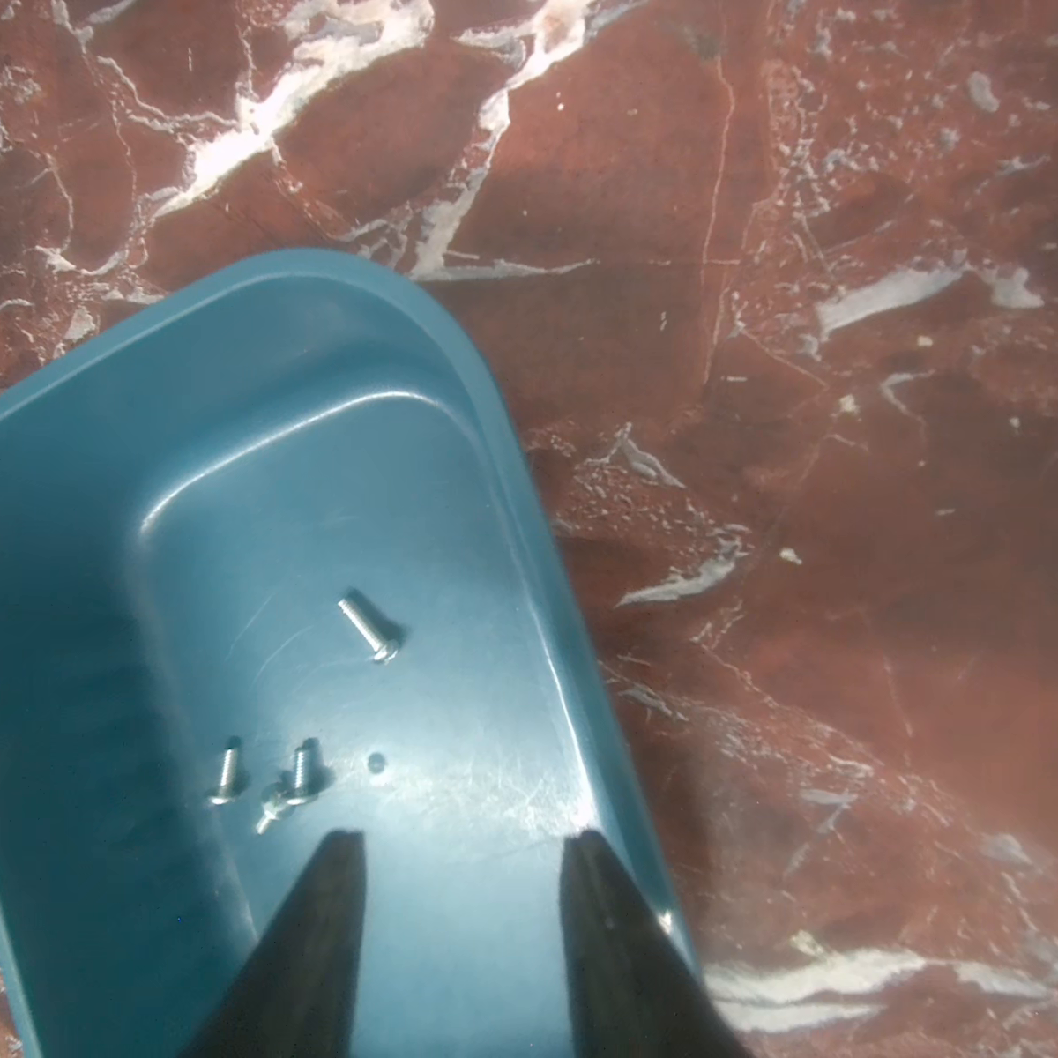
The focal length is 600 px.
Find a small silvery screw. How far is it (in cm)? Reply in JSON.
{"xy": [382, 644], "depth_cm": 18.8}
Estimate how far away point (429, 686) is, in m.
0.19
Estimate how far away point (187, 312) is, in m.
0.13
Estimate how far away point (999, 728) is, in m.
0.15
